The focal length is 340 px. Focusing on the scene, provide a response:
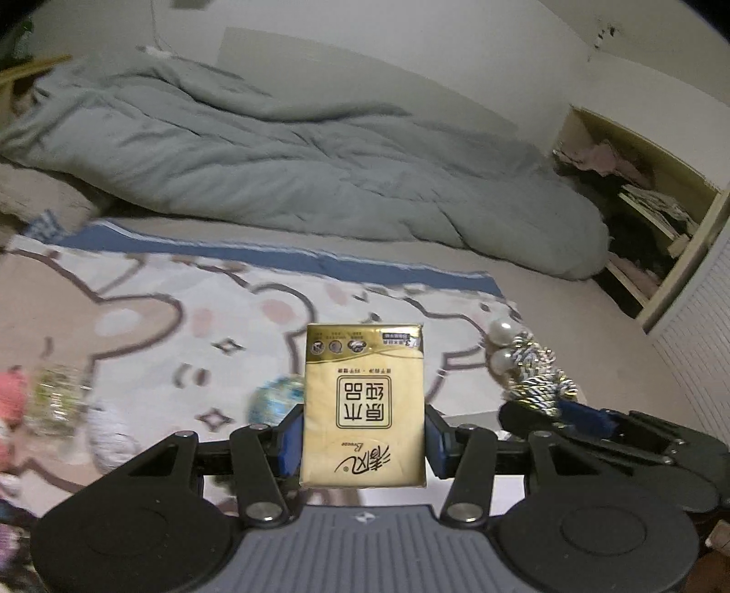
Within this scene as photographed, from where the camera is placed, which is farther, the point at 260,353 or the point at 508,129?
the point at 508,129

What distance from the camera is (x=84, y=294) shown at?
35.3 cm

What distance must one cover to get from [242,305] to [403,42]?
3.539 feet

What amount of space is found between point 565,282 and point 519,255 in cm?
23.5

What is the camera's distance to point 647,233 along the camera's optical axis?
104.1 centimetres

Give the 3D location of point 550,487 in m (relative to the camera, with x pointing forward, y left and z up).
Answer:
(0.063, -0.042, -0.035)

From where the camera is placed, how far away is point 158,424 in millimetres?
291

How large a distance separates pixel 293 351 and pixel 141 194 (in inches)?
17.25

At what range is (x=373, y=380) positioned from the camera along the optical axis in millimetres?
140

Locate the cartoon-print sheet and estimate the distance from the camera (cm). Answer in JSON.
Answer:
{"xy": [151, 329], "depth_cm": 36.4}

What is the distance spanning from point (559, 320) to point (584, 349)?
101 millimetres

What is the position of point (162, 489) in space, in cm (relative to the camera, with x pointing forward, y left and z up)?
(6.1, 4.5, -3.5)

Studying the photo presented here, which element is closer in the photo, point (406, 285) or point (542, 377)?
point (542, 377)

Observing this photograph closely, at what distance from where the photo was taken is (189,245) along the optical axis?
50.4 cm

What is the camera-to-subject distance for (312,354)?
0.147 metres

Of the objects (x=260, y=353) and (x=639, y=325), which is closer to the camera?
(x=260, y=353)

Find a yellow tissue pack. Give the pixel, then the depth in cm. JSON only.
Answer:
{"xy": [364, 402], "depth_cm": 13.7}

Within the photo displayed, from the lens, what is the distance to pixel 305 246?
0.638m

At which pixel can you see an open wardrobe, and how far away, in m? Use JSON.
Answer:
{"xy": [639, 201], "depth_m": 0.905}

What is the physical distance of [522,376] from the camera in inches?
7.39
